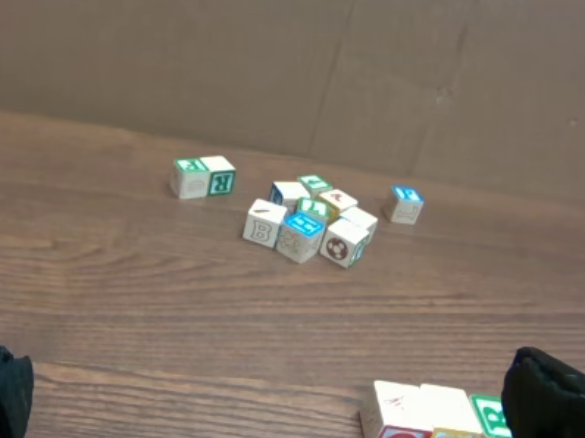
Q1. The green-faced cube at (191, 172), the whitish cube at (302, 231): which is nearer to the fingertips?
A1. whitish cube

Q2. Robot, is the letter cube at (266, 212) under 200 mm from your finger tips? (yes/no)
A2. No.

